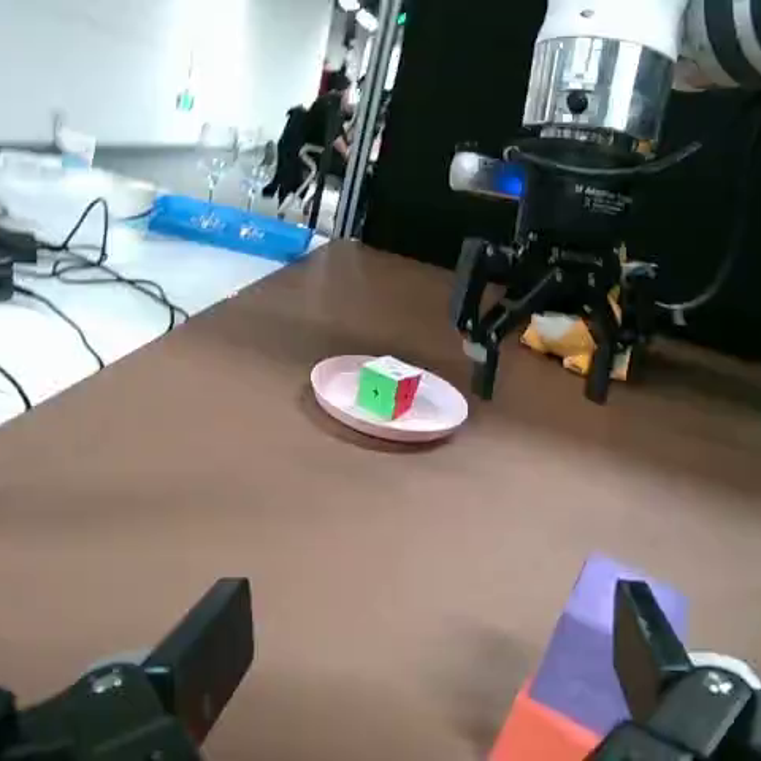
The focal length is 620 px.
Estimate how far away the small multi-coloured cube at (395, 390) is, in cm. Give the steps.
Physical size ≈ 6.4 cm
Edge pixels: (361, 377), (414, 398)
Apparent size = sqrt((414 - 361)^2 + (398 - 377)^2) = 57 px
Depth = focal length * physical size / apparent size = 620 * 6.4 / 57 = 69.6 cm
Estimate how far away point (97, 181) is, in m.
0.990
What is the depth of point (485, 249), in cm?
46.9
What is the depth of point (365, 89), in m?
1.343
